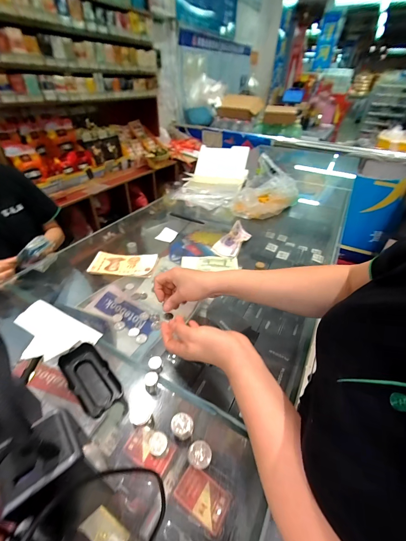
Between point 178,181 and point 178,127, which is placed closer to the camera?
point 178,181

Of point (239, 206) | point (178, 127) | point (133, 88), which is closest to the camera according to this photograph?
point (239, 206)

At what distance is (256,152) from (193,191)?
42.73 inches

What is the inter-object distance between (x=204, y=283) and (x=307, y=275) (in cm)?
16.0

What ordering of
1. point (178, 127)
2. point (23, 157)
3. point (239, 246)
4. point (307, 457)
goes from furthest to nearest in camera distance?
1. point (178, 127)
2. point (23, 157)
3. point (239, 246)
4. point (307, 457)

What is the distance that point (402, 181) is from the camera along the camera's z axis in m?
1.68

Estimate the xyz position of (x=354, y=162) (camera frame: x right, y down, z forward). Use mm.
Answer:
(1074, -769, 1705)

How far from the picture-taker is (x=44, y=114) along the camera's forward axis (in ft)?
4.60

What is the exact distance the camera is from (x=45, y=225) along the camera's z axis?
94.6cm

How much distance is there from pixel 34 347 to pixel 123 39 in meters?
2.06

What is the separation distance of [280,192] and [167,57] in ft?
7.63

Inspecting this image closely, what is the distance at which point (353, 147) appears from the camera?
169.2 centimetres

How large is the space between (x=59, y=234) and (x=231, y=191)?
2.341 feet

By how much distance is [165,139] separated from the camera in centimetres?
229.0

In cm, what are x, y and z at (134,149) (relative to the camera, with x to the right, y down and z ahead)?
(-53.2, -93.6, 186.4)

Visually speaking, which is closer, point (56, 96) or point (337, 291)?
point (337, 291)

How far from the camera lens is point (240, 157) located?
38.58 inches

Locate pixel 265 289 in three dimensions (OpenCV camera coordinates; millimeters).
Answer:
(98, 30, 382)

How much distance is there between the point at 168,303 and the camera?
0.43 meters

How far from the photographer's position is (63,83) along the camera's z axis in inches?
49.90

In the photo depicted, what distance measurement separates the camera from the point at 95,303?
0.65 meters

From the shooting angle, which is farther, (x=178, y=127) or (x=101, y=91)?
(x=178, y=127)

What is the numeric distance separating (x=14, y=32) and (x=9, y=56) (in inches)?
3.69
